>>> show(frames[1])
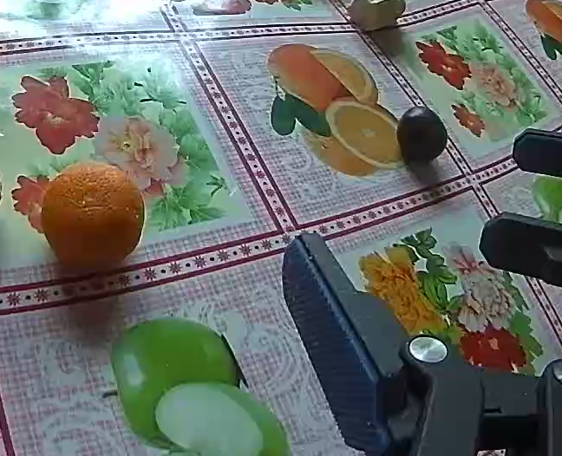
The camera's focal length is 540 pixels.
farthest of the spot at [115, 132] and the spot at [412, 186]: the spot at [412, 186]
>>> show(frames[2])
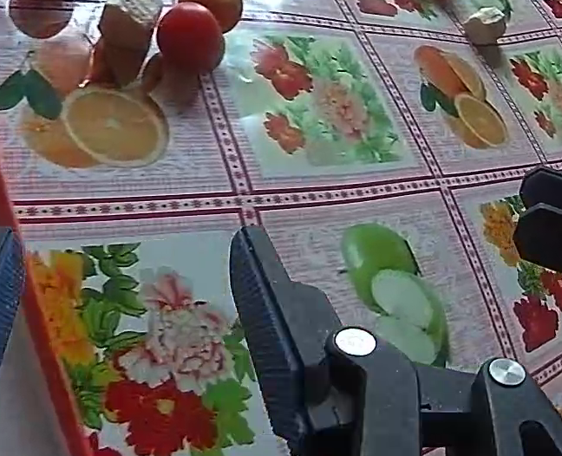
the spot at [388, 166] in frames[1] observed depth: 0.26 m
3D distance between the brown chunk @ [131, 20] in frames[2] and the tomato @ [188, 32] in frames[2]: 0.03 m
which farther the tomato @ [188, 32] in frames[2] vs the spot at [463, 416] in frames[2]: the tomato @ [188, 32] in frames[2]
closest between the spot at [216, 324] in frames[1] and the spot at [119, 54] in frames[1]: the spot at [216, 324] in frames[1]
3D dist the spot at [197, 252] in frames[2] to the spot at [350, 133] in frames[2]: 0.12 m
